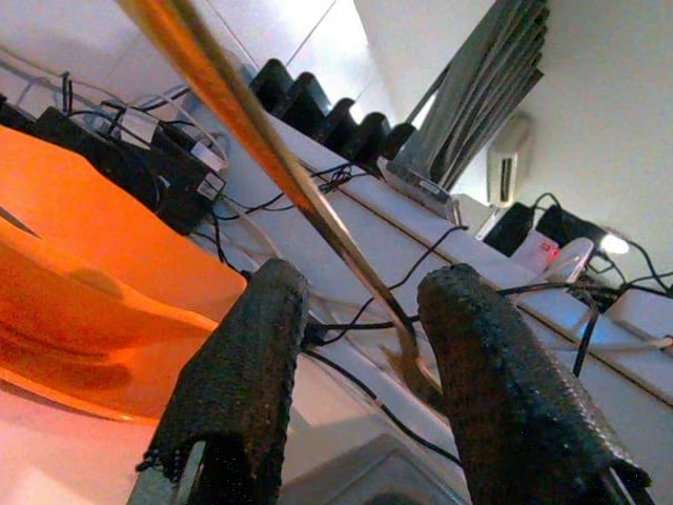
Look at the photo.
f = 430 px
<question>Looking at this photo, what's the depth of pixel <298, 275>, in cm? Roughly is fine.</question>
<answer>Approximately 10 cm.</answer>
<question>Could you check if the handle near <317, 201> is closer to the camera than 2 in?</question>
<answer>Nope.</answer>
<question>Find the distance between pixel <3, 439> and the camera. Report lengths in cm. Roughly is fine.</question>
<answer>Approximately 15 cm.</answer>
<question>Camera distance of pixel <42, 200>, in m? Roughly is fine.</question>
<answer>Approximately 0.26 m.</answer>
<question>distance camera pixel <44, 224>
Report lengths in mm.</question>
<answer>Approximately 264 mm.</answer>
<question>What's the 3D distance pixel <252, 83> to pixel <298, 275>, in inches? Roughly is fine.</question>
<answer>Approximately 31 in.</answer>
